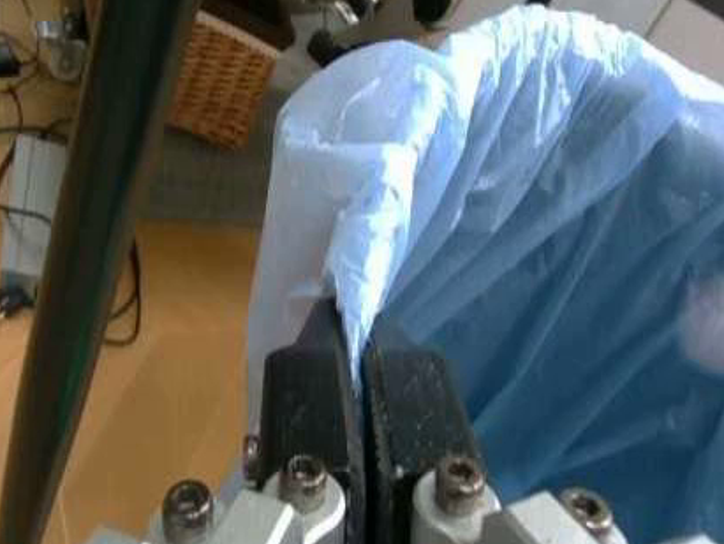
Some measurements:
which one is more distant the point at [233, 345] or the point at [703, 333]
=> the point at [233, 345]
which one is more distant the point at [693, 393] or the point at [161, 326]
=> the point at [161, 326]
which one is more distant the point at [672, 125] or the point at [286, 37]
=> the point at [286, 37]
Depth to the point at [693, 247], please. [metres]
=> 0.220 m
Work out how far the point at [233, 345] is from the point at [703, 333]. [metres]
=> 0.872 m
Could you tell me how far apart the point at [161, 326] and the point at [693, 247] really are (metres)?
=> 0.880 m
